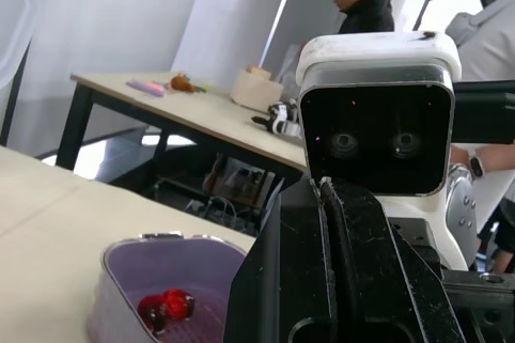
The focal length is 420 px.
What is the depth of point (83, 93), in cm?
113.7
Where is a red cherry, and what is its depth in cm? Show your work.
Location: (180, 303)
Edges: (176, 289), (183, 318)
Apparent span = √((183 - 176)² + (318 - 289)²) = 30 px
Real span ≈ 2.7 cm
Distance from the camera = focal length × real span / apparent span = 420 × 2.7 / 30 = 37.8 cm
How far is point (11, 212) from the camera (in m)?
0.481
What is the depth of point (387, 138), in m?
0.122
